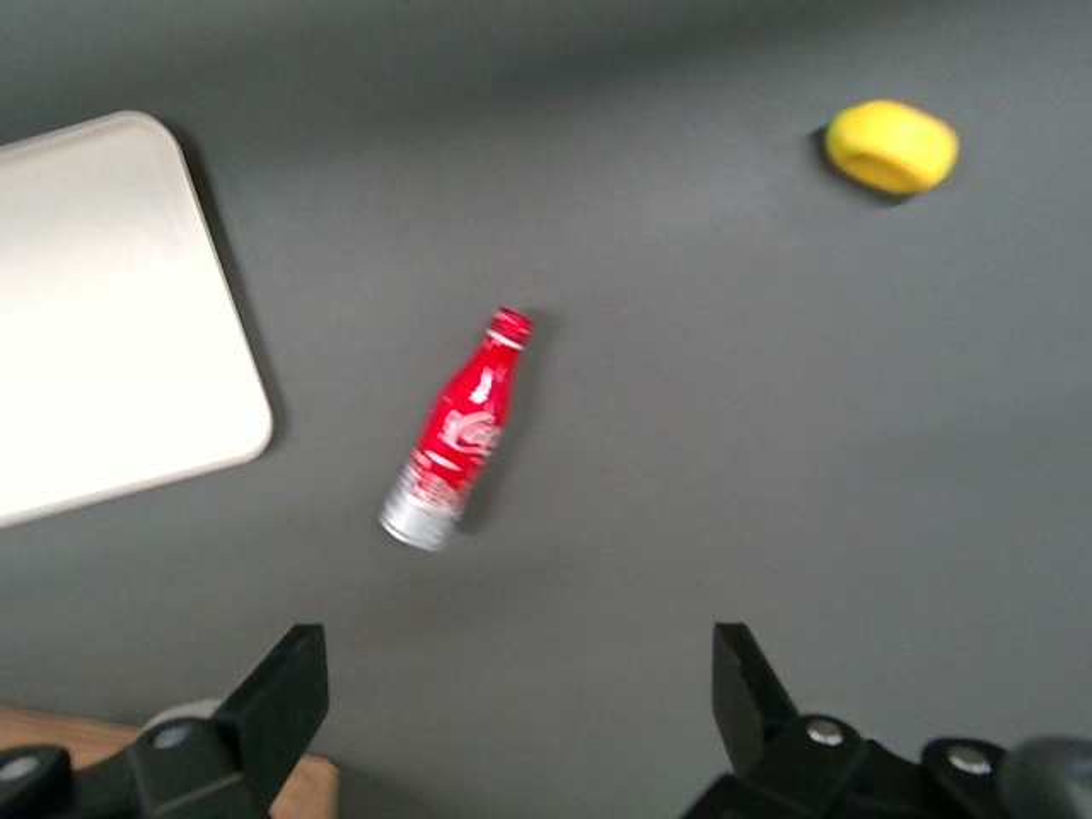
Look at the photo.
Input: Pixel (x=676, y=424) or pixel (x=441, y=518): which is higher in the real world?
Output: pixel (x=441, y=518)
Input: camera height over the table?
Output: roughly 19.8 in
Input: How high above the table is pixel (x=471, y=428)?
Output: roughly 1.4 in
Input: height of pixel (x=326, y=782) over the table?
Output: roughly 0.8 in
